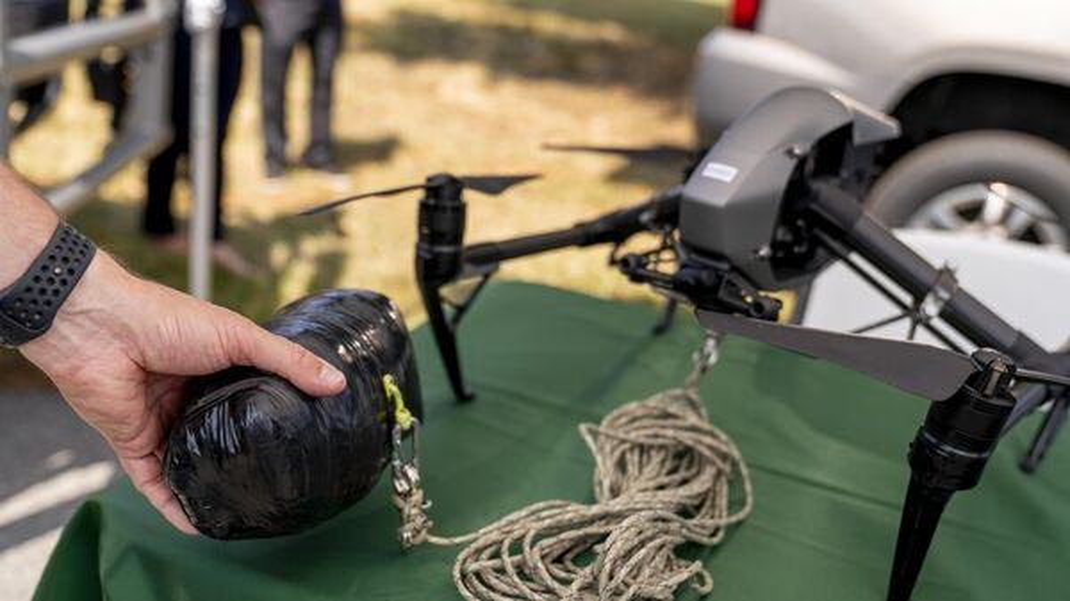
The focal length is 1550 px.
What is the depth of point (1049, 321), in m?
1.489
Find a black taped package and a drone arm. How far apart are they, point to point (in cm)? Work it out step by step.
Black taped package: pixel (293, 430), depth ≈ 89.1 cm
Drone arm: pixel (919, 275), depth ≈ 110.6 cm
Difference across the image ≈ 42.2 cm
Depth difference = 110.6 - 89.1 = 21.5 cm
Straight-line distance = √(difference across the image² + depth difference²) = √(42.2² + 21.5²) = 47.4 cm
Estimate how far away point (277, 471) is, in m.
0.892
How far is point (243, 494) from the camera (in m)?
0.897
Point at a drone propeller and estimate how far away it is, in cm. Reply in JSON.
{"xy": [858, 354], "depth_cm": 91.5}
